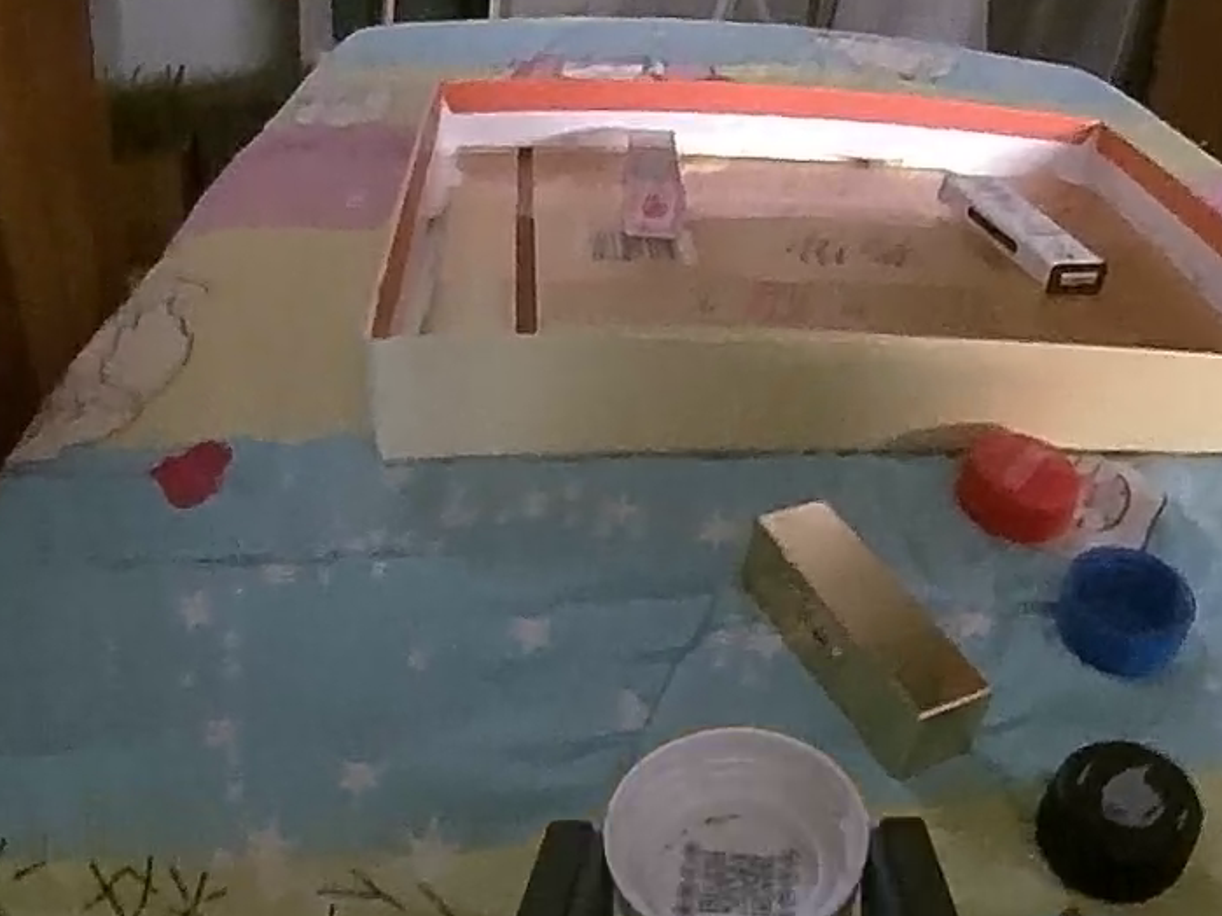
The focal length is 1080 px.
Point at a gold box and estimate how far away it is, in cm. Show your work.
Position in the image: (869, 633)
Edges: (765, 515), (959, 754)
Apparent size = sqrt((959 - 765)**2 + (754 - 515)**2) = 308 px
Actual size ~ 6.3 cm
Distance = focal length * actual size / apparent size = 1080 * 6.3 / 308 = 22.1 cm
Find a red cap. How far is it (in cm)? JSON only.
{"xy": [1018, 485], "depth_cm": 25.3}
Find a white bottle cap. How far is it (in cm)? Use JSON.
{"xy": [738, 860], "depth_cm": 12.4}
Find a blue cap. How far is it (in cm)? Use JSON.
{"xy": [1126, 607], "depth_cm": 22.8}
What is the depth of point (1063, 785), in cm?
18.4
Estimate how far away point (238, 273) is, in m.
0.318
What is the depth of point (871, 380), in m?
0.261
